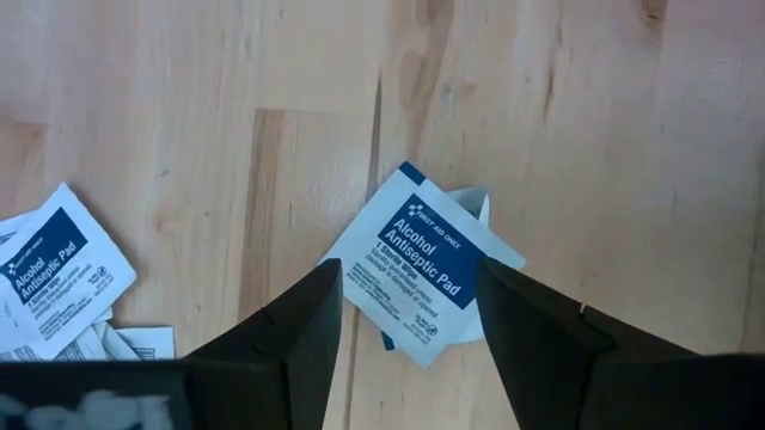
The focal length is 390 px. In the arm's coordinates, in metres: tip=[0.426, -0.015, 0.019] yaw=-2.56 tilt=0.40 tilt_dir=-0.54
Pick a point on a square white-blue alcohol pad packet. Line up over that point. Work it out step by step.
Square white-blue alcohol pad packet: at (421, 266)
Spot straight below the gripper: (422, 270)
Error right in the picture ≈ 0.000 m
Error up in the picture ≈ 0.001 m
Picture right, in the arm's axes = (cos(yaw), sin(yaw)) = (cos(-2.56), sin(-2.56)) = (-0.836, -0.549)
Picture up, in the arm's axes = (-sin(yaw), cos(yaw)) = (0.549, -0.836)
Move = error right × picture right + error up × picture up = 0.000 × (-0.836, -0.549) + 0.001 × (0.549, -0.836) = (0.001, -0.001) m
New position = tip + move = (0.426, -0.015) + (0.001, -0.001) = (0.427, -0.016) m
Distance to move = √(0.001² + (-0.001)²) = 0.001 m
Lined up before the move (within 0.02 m)? 0.001 < 0.02, so yes
